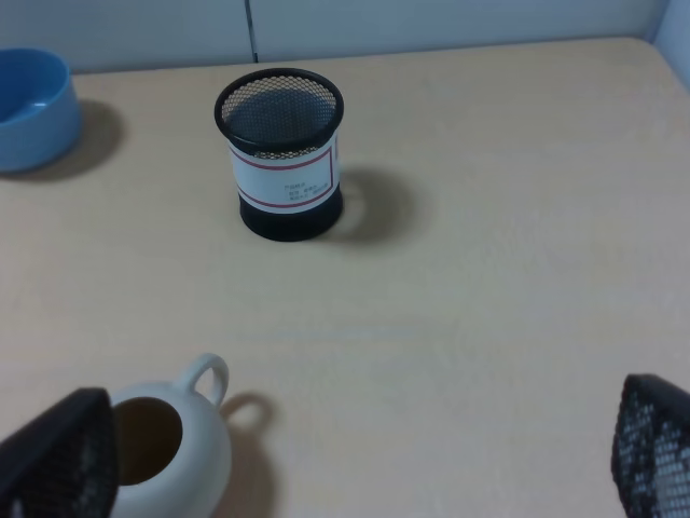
How far would I have to move to get from the surface at (290, 331) to the surface at (327, 116) in a straight line? Answer in centimeters. A rough figure will do.
Answer: 15 cm or so.
What's the camera depth reading for the surface at (221, 407)? Answer in centimeters. A rough figure will do.
Answer: Maybe 42 cm.
How far does the camera sit from the surface at (327, 116)? Answer in centimeters. A rough figure will do.
Answer: Looks like 46 cm.
